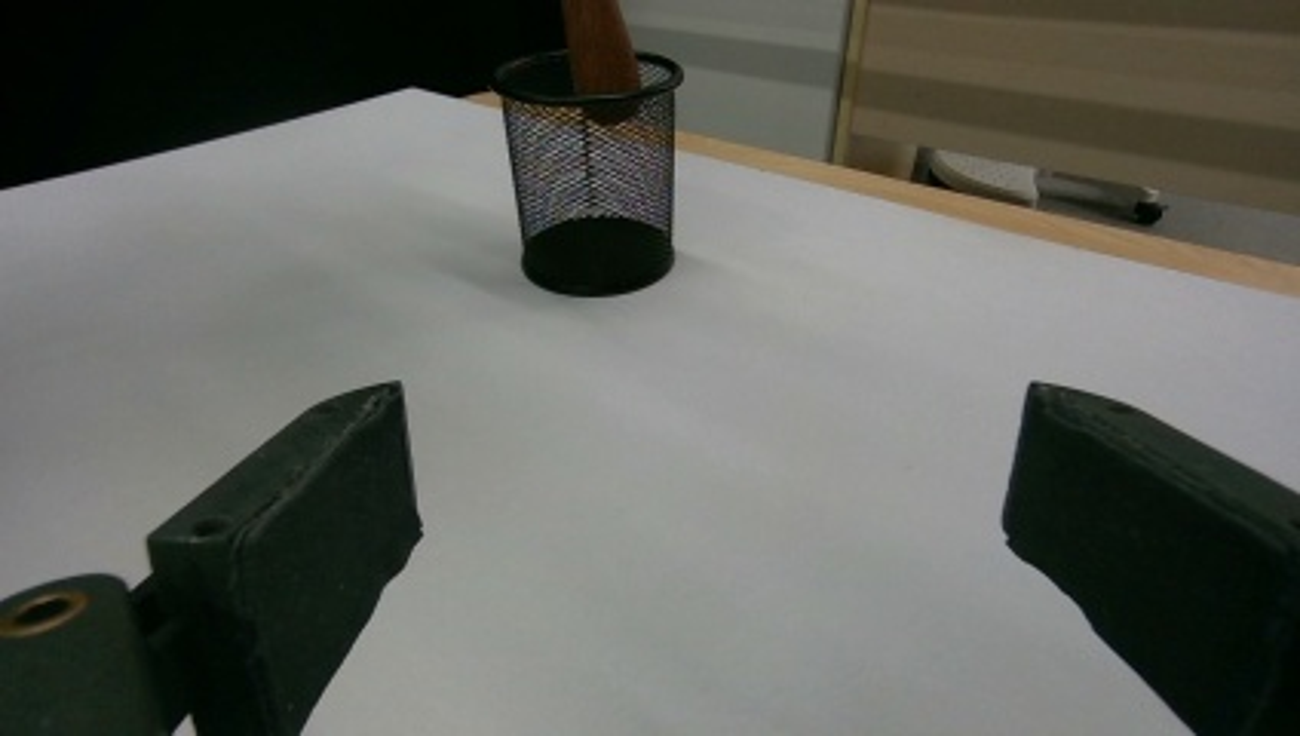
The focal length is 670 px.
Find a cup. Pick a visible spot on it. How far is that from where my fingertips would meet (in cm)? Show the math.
Where the fingertips would meet: at (701, 406), depth ≈ 11.2 cm
Cup: at (593, 173), depth ≈ 29.8 cm
Ahead = object depth − fingertip depth = 29.8 − 11.2 = 18.6 cm
Right of the fingertips ≈ -3.4 cm
Down from the fingertips ≈ -9.3 cm
Distance = √(ahead² + right² + down²) = √(18.6² + (-3.4)² + (-9.3)²) = 21.1 cm
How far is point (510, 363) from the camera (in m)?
0.290
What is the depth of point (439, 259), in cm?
37.2
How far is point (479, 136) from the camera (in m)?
0.550
